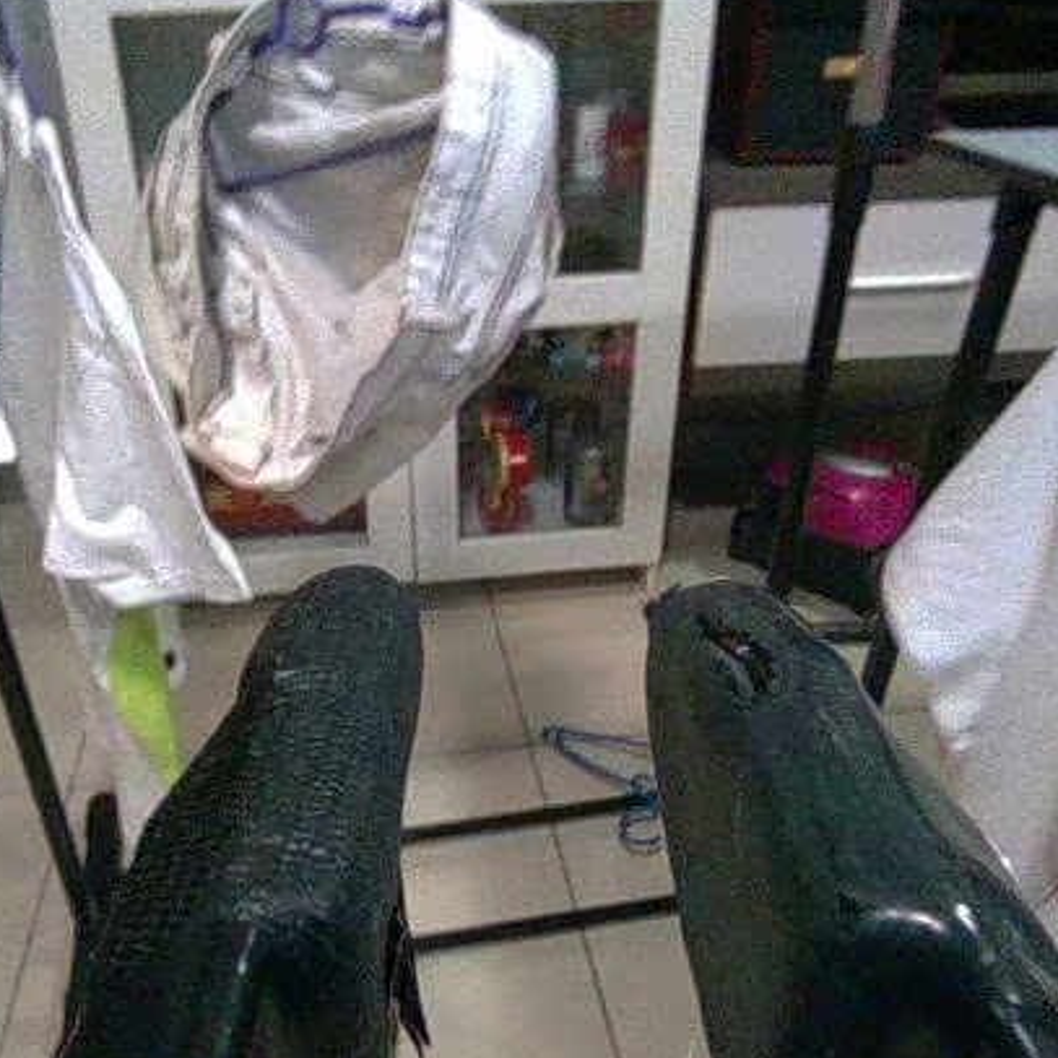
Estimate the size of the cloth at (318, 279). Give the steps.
Actual span ≈ 31.7 cm
Opposite edges: (216, 468), (471, 0)
Apparent span = √((471 - 216)² + (468 - 0)²) = 533 px
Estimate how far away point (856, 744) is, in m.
0.069
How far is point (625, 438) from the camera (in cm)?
138.4
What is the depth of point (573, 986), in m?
0.941
